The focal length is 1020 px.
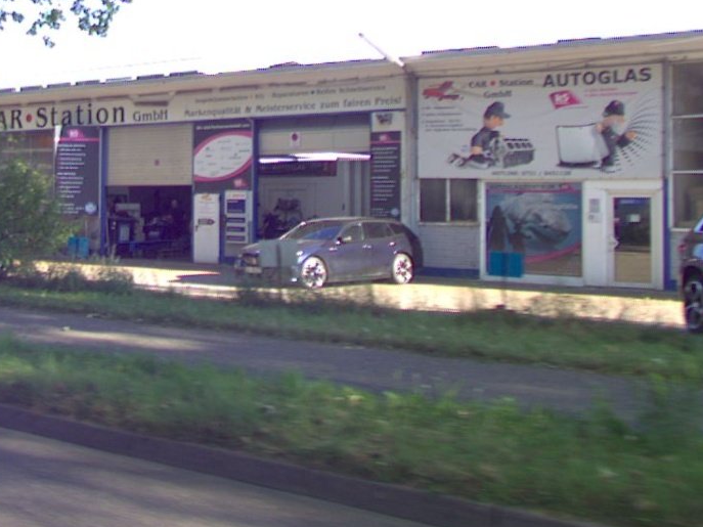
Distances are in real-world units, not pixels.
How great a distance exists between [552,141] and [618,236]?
2479 millimetres

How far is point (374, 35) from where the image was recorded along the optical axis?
2437cm

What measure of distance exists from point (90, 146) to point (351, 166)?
9.23 m

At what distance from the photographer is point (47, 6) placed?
2054cm

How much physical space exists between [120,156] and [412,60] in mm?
9900

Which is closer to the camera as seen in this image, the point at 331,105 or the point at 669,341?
the point at 669,341

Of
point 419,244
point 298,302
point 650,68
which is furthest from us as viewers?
point 419,244

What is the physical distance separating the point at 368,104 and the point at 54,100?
36.1 feet

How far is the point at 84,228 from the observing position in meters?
13.8

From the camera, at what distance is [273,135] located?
28377mm

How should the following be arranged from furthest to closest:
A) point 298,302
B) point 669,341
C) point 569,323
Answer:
point 298,302, point 569,323, point 669,341

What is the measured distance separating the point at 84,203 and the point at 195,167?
49.8 ft

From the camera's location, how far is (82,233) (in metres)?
13.5

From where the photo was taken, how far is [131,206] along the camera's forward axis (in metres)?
34.6

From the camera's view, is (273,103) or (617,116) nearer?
(617,116)

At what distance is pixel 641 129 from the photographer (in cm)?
2393

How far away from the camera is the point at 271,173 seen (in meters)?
37.5

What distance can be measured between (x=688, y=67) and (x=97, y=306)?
1808 centimetres

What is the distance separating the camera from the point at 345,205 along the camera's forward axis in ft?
118

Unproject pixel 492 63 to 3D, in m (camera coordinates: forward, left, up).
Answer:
(25.30, -3.23, 4.59)

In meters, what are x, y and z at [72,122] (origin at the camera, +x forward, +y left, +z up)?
(30.78, 8.60, 4.24)

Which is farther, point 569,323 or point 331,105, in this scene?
point 331,105

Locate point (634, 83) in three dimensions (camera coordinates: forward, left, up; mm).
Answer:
(23912, -5920, 3847)
